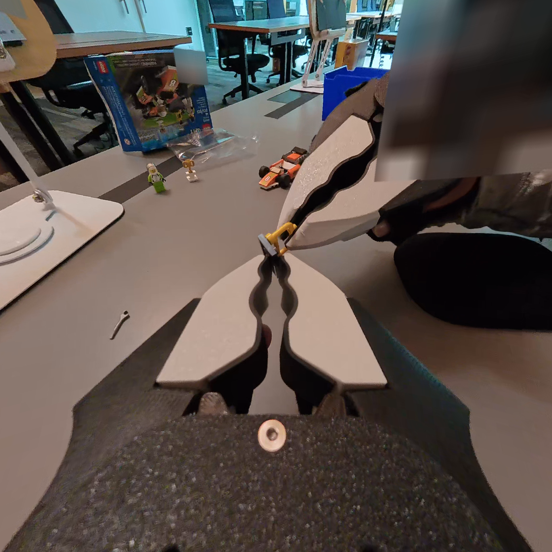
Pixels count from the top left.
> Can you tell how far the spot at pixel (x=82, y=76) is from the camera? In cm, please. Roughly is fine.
The spot at pixel (x=82, y=76) sits about 167 cm away.
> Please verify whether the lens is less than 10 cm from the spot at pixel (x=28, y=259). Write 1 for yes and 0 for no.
0
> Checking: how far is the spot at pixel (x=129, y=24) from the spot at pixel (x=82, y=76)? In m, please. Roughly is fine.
Just about 3.41 m.
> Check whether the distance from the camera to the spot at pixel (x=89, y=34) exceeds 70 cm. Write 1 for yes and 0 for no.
1
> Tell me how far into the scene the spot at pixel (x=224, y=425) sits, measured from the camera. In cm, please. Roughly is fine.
The spot at pixel (x=224, y=425) sits about 5 cm away.
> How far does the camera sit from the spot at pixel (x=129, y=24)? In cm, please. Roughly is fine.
It's 369 cm away.
